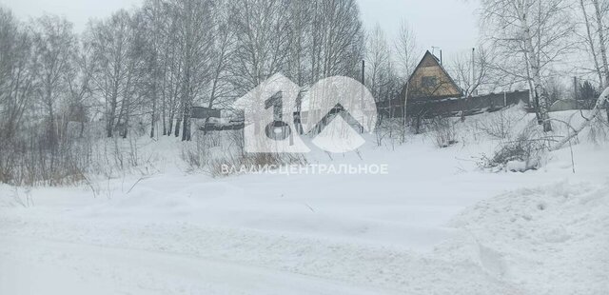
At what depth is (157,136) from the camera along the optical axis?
103 ft

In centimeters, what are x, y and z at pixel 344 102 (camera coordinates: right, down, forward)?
(219, -245, 2427)

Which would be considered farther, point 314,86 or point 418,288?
point 314,86

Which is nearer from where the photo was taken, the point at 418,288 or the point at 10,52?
the point at 418,288

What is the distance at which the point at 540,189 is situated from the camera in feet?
17.0

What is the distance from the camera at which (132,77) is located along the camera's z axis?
3059 cm

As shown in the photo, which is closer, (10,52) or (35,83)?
(10,52)

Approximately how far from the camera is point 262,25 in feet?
74.4

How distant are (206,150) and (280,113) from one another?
308 inches

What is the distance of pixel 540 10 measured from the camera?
17672mm

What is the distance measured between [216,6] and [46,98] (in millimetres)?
13879

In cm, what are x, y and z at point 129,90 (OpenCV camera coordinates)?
(-1195, -387, 3069)

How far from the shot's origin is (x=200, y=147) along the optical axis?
15.1 m

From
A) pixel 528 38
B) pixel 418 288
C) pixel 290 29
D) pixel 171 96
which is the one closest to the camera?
pixel 418 288

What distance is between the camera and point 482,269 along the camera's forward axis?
3568 mm

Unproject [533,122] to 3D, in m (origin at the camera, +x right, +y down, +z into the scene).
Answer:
(6.93, -0.76, 13.59)

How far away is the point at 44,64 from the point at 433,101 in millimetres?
26022

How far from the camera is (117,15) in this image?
32.4m

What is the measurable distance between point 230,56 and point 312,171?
56.1 ft

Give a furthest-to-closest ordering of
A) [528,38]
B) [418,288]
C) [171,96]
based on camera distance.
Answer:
1. [171,96]
2. [528,38]
3. [418,288]

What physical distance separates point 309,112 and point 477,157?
13633 millimetres

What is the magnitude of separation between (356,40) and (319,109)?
568 centimetres

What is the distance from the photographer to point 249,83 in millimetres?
23031
